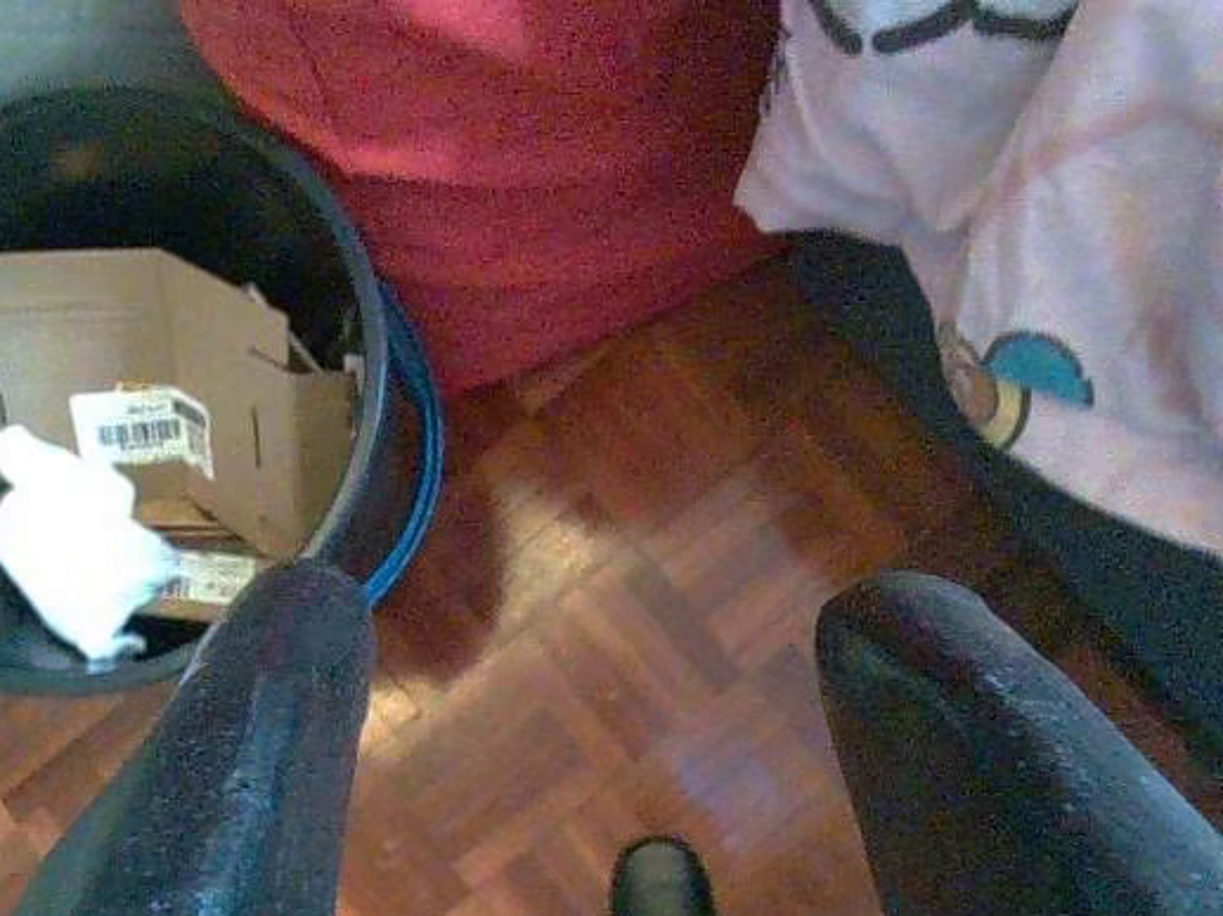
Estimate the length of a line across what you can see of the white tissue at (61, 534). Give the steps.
True size: about 8.4 cm
Edges: (16, 586), (117, 473)
Size in the image = sqrt((117 - 16)^2 + (586 - 473)^2) = 152 px
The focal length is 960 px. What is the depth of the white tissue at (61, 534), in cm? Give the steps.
Depth = focal length * true size / size in the image = 960 * 8.4 / 152 = 53.1 cm
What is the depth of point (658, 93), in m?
0.50
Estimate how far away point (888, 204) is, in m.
0.46
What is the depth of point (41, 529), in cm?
53.6
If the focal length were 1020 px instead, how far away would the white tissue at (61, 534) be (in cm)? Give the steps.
Depth = focal length * true size / size in the image = 1020 * 8.4 / 152 = 56.4 cm
